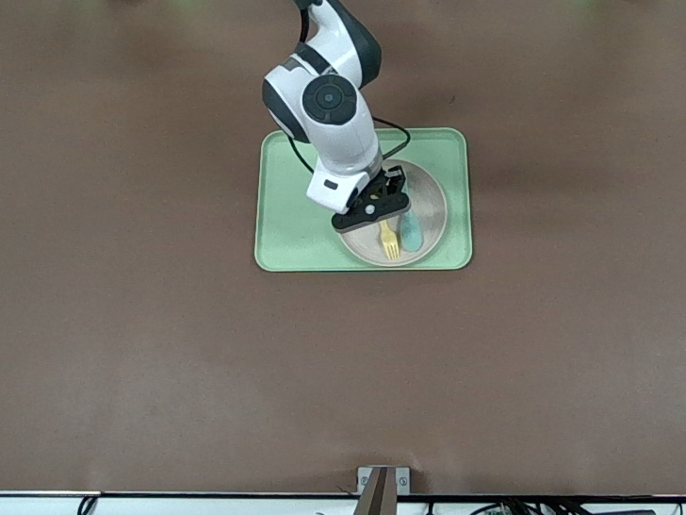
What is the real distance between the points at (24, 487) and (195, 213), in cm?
50.1
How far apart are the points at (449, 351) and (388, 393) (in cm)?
12.3
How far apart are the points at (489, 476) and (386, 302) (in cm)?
31.4
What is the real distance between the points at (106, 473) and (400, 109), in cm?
79.2
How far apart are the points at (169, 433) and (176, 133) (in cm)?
53.6
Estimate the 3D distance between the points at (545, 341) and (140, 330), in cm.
68.4
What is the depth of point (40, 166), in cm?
116.7
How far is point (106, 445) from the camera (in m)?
0.993
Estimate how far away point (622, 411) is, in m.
0.999
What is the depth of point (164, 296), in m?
1.082
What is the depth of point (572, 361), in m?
1.028
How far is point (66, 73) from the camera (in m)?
1.243
